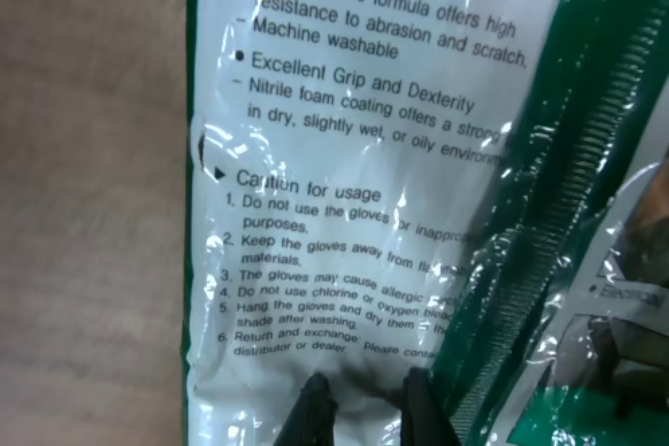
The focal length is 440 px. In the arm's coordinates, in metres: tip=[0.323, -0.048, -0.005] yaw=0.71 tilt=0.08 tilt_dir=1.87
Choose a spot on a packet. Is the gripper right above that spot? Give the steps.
Packet: at (649, 370)
Where the gripper would land: (375, 387)
Error right in the picture ≈ 0.061 m
Error up in the picture ≈ 0.005 m
Picture right, in the arm's axes = (cos(yaw), sin(yaw)) = (cos(0.71), sin(0.71)) = (0.758, 0.652)
Picture up, in the arm's axes = (-sin(yaw), cos(yaw)) = (-0.652, 0.758)
Move = error right × picture right + error up × picture up = 0.061 × (0.758, 0.652) + 0.005 × (-0.652, 0.758) = (0.043, 0.044) m
Target = tip + move = (0.323, -0.048) + (0.043, 0.044) = (0.366, -0.004) m
Distance to move = √(0.043² + 0.044²) = 0.062 m
Lined up (within 0.02 m)? 0.062 ≥ 0.02, so no
